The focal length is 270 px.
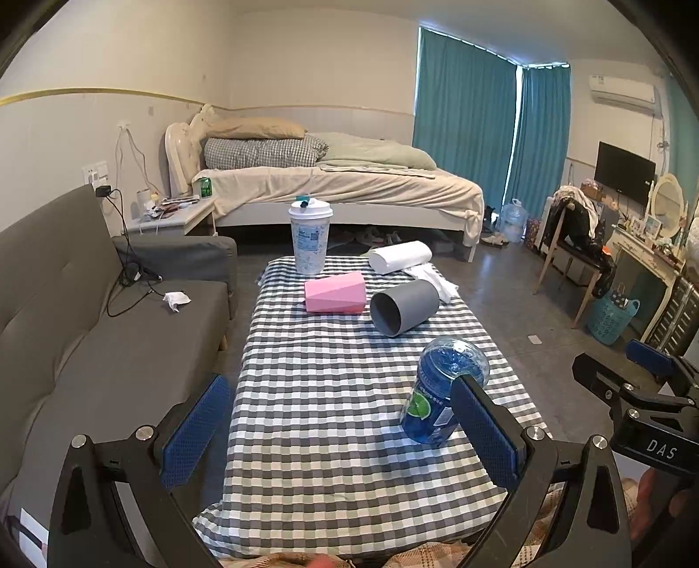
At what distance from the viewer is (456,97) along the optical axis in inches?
103.13

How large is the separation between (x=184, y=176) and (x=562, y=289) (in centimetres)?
294.4

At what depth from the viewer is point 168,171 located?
4.422 ft

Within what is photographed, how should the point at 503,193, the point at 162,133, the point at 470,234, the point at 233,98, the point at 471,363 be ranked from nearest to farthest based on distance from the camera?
the point at 471,363 < the point at 162,133 < the point at 470,234 < the point at 233,98 < the point at 503,193

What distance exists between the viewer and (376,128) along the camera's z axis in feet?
9.038

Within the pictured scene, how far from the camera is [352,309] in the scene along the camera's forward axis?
0.443 m

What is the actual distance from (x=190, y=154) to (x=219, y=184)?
13.82 inches

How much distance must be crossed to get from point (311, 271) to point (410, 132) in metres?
3.009

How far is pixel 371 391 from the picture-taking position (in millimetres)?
316

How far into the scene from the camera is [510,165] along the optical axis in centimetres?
311.6

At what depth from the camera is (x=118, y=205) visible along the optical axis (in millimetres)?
876

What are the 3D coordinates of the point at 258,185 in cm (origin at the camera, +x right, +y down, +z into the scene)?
(-55.1, -61.1, 151.3)

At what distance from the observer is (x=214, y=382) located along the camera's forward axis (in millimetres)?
88

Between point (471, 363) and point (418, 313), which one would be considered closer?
point (471, 363)

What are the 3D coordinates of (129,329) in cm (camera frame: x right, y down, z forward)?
(-66.9, 12.8, 61.5)

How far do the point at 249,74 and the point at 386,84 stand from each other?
1567mm

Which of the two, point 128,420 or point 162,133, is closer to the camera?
point 128,420

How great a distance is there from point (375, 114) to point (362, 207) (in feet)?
5.932

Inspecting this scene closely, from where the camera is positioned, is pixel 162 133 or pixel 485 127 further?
pixel 485 127

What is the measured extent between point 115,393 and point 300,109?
3058 millimetres

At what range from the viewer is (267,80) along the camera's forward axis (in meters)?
2.302

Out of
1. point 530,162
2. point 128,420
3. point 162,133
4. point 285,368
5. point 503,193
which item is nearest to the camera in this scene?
point 285,368

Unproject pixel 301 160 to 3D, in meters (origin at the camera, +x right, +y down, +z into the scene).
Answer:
(-0.305, -0.816, 1.625)
